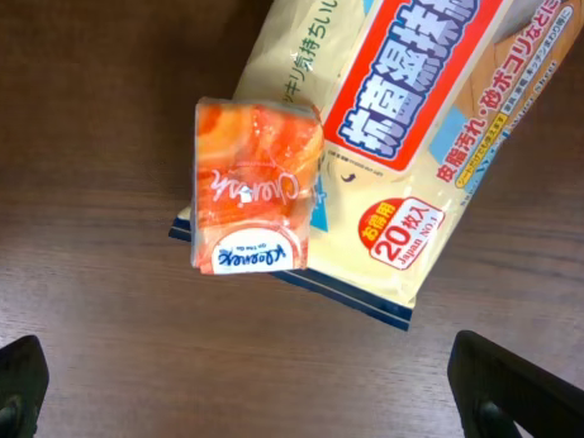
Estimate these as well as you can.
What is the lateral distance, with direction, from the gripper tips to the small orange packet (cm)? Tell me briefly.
It comes to 0.3 cm to the right.

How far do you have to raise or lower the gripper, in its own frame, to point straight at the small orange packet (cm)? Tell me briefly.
It's 0.7 cm up.

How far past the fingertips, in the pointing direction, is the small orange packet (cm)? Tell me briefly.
About 8.7 cm.

